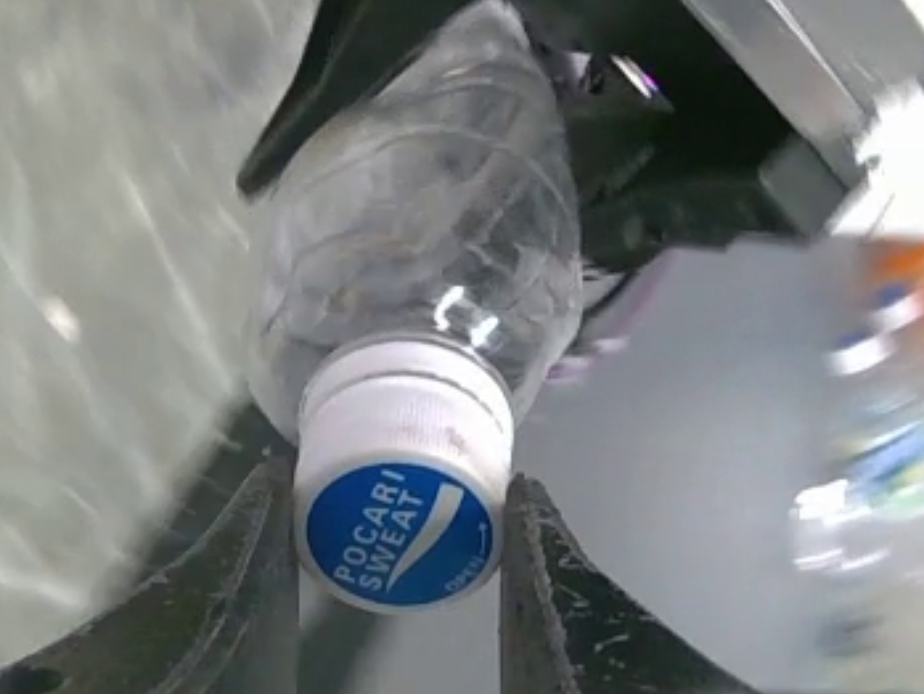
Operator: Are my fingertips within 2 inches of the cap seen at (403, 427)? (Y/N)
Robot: Y
